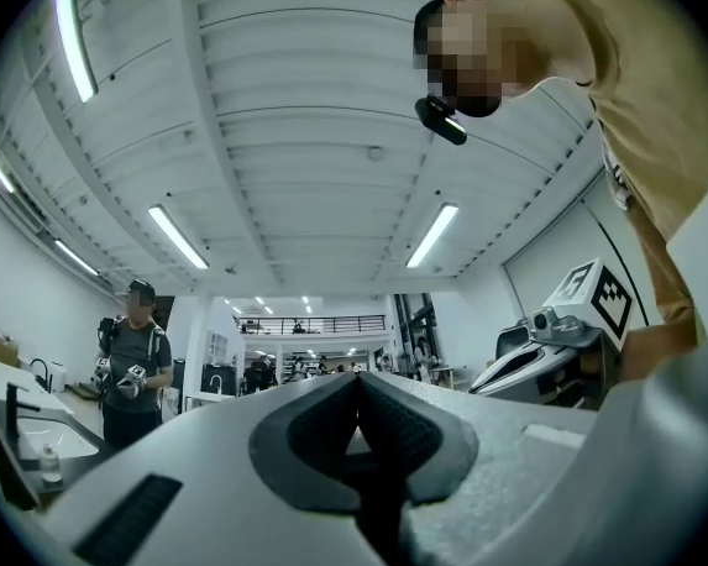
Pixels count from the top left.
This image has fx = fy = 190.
the point at <269, 352> distance to camera ... 4.2 m.
measured depth of the point at <342, 195> ... 1.9 m.
distance camera to the point at <274, 319> ... 4.2 m.
the point at <298, 318> depth value ... 4.3 m.
camera range to the point at <466, 266> ... 3.5 m.
range to the point at <357, 129> ... 1.3 m.
